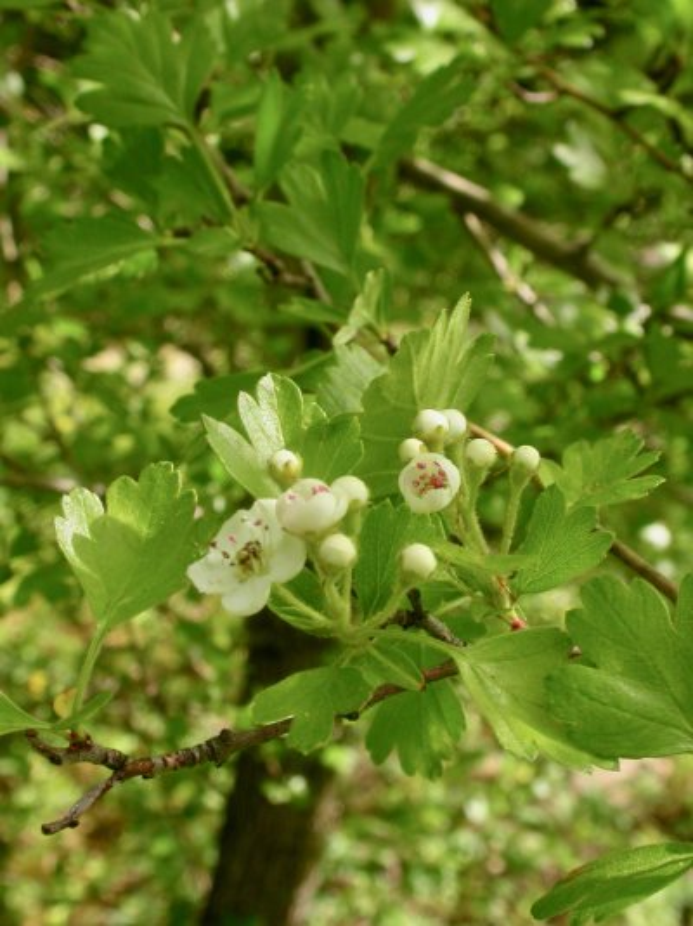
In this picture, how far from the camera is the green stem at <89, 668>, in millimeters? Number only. 235
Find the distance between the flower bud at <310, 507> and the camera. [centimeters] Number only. 22.0
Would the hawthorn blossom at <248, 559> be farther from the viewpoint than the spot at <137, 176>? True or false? false
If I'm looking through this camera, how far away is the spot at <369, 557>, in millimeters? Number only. 236
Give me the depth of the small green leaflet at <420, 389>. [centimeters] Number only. 24.6
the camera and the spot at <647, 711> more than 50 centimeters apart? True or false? false
